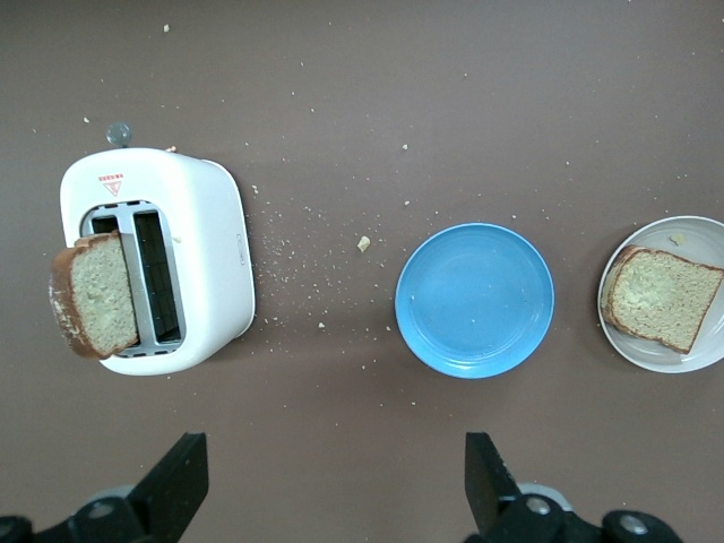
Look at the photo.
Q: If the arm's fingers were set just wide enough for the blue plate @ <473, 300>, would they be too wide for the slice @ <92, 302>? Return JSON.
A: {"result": "yes"}
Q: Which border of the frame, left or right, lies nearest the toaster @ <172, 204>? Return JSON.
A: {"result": "left"}
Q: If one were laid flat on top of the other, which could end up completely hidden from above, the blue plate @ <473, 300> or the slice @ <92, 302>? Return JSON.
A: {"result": "the slice"}
